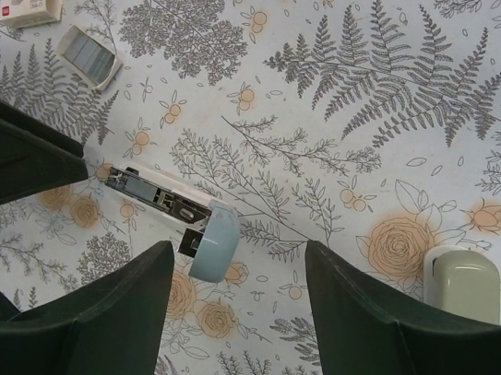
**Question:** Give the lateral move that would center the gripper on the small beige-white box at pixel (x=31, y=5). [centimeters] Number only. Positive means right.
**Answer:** -18.6

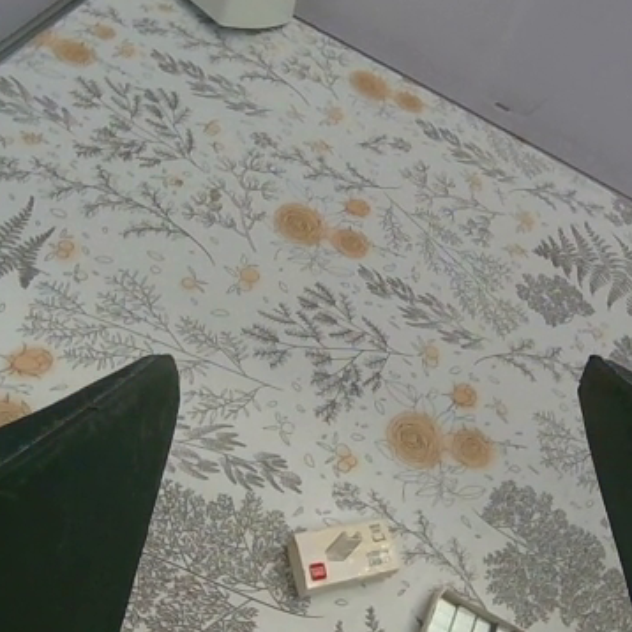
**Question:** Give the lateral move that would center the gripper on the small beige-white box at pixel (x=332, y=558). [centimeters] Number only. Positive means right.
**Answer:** -2.8

